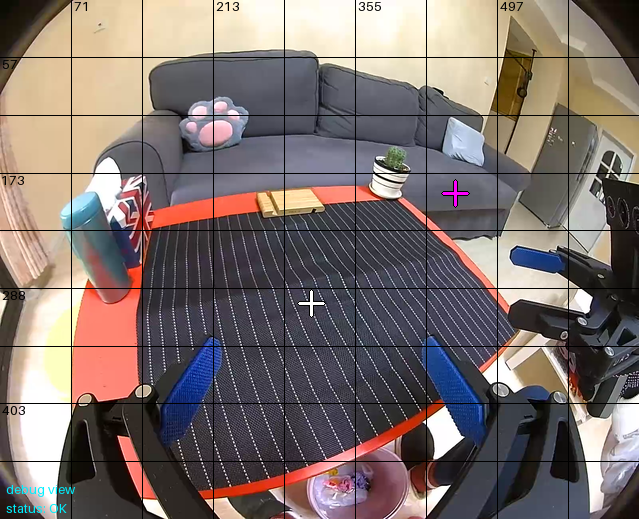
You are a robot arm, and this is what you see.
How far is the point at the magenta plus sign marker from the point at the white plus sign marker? 1.045 m
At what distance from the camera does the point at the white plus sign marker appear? 0.330 m
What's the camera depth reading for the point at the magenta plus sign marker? 1.026 m
